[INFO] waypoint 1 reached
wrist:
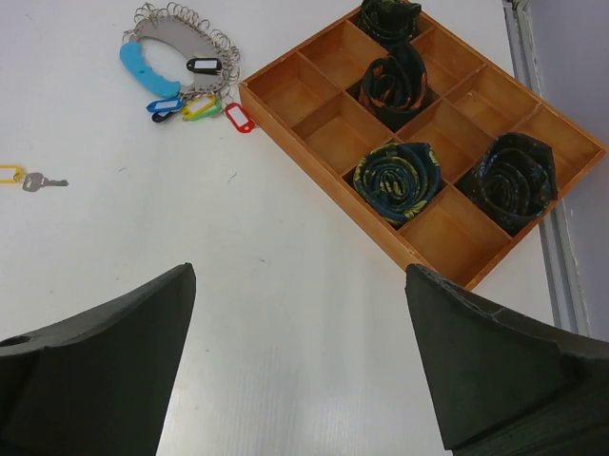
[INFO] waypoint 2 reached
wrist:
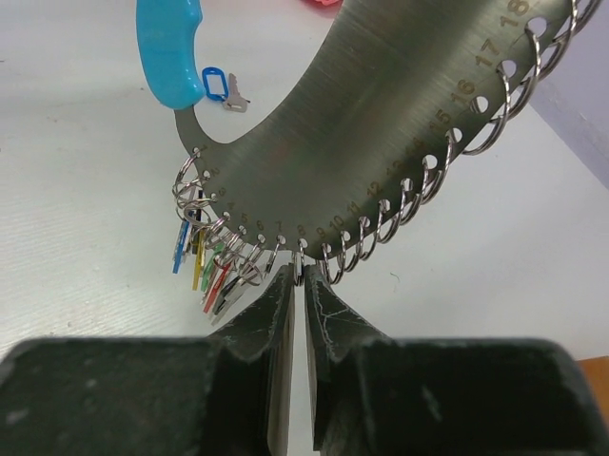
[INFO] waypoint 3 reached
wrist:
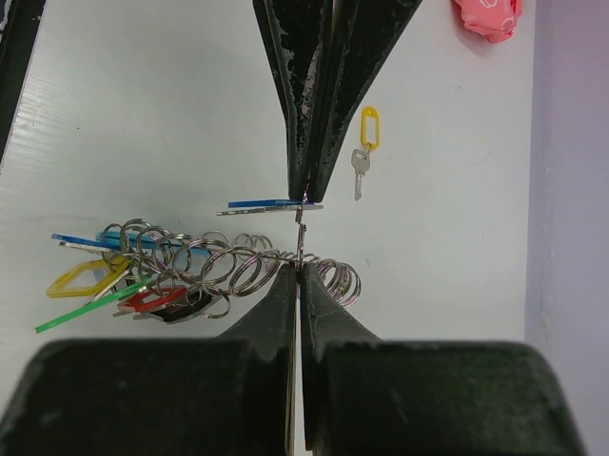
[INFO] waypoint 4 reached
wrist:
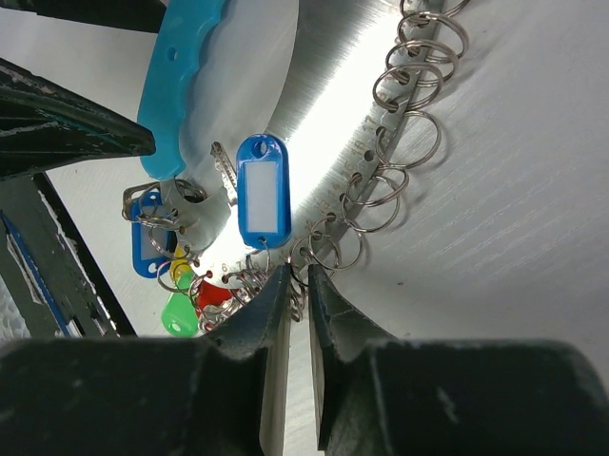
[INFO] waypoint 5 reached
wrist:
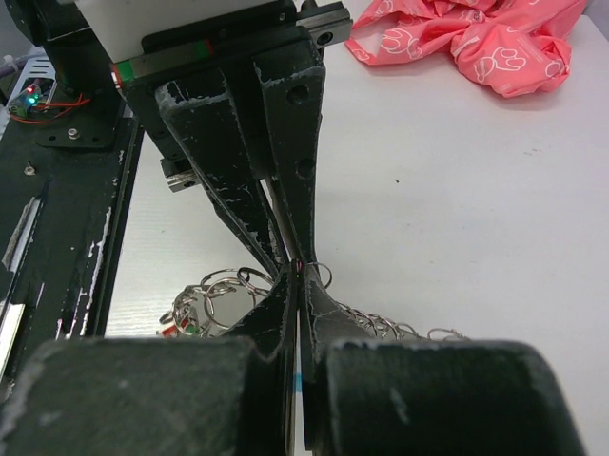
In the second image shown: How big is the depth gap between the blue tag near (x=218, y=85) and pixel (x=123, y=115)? That's about 50 millimeters.
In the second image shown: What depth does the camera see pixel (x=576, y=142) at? 528 millimeters from the camera.
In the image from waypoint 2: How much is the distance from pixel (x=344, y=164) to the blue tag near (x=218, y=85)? Around 280 millimeters, point to point.
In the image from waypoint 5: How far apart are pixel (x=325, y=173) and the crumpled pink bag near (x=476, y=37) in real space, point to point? That's roughly 295 millimeters.
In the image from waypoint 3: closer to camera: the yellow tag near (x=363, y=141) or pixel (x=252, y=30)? Should be pixel (x=252, y=30).
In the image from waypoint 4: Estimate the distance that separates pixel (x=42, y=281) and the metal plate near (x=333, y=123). roughly 281 millimeters
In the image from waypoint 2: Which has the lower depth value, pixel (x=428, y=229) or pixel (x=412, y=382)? It's pixel (x=412, y=382).
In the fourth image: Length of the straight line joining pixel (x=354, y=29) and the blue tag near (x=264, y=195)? About 72 millimeters apart.
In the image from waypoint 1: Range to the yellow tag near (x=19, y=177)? 442 millimeters, roughly.
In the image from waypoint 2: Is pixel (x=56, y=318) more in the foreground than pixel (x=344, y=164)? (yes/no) no
